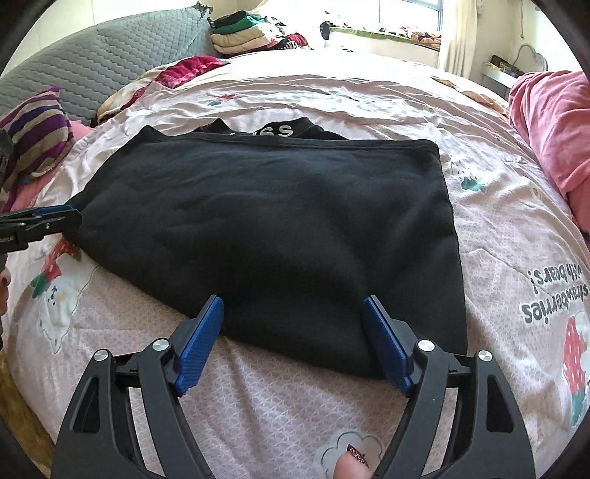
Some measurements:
Q: Is the point at x=349, y=100 nearer the camera than the point at x=259, y=130 is? True or false?
A: false
Q: Can you tell how far the point at x=149, y=220 is from the camera, in millimeters? No need to be exact. Answer in a sentence.
A: The depth is 152 mm.
Q: Give the depth of the point at x=429, y=235 relative to the camera. In millimeters, please. No need to be exact. Tell me briefly.
A: 126 mm.
Q: From the camera's point of view, which is nearer: the point at x=204, y=80 or the point at x=366, y=268? Tell me briefly.
A: The point at x=366, y=268, it seems.
Q: What distance separates the point at x=342, y=244 from the camera, in millimeters? No need to be exact. Answer in a sentence.
A: It's roughly 129 mm from the lens.
Q: Please give distance of the point at x=366, y=268 from the point at x=259, y=130. In millimeters, please. No need to be exact. Tell me briefly.
A: Estimated: 225 mm.
